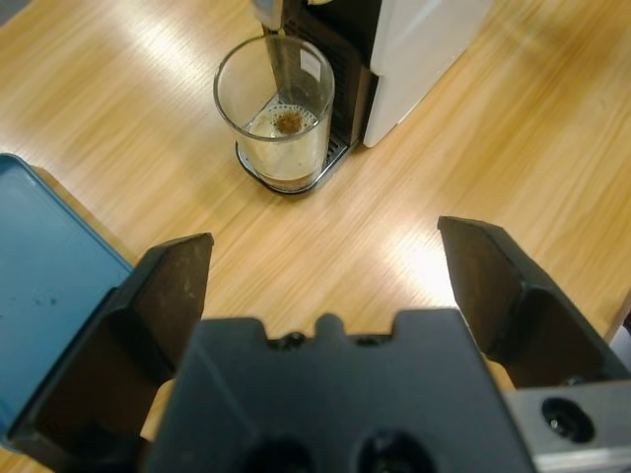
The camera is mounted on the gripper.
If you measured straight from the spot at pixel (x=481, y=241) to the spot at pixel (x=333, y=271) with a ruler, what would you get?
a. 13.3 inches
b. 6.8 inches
b.
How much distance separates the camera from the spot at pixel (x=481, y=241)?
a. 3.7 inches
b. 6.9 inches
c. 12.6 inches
a.
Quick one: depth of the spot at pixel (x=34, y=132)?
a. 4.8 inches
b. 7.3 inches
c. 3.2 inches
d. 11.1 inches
d.
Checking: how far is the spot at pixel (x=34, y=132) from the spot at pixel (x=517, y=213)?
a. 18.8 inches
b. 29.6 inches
a.
